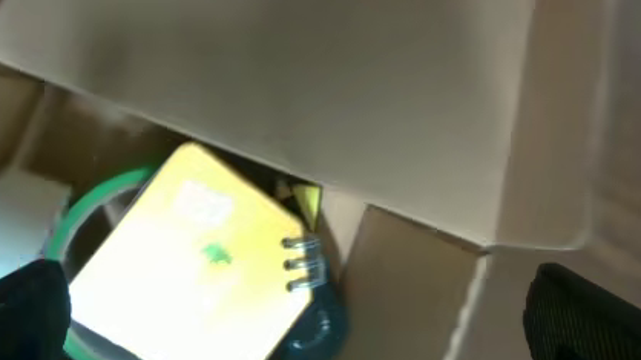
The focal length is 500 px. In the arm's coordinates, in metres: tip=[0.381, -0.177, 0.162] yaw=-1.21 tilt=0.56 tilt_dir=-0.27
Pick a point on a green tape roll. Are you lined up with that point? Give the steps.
Green tape roll: pixel (91, 221)
Going straight down, the gripper lands at: (199, 198)
Offset right in the picture ≈ -0.039 m
Offset up in the picture ≈ -0.011 m
Picture right, in the arm's axes = (cos(yaw), sin(yaw)) = (cos(-1.21), sin(-1.21)) = (0.353, -0.936)
Picture up, in the arm's axes = (-sin(yaw), cos(yaw)) = (0.936, 0.353)
Move = offset right × picture right + offset up × picture up = -0.039 × (0.353, -0.936) + (-0.011) × (0.936, 0.353) = (-0.024, 0.033) m
Goal = tip + move = (0.381, -0.177) + (-0.024, 0.033) = (0.357, -0.144) m
Length of the move = √((-0.024)² + 0.033²) = 0.041 m
Lined up (within 0.02 m)? 0.041 ≥ 0.02, so no
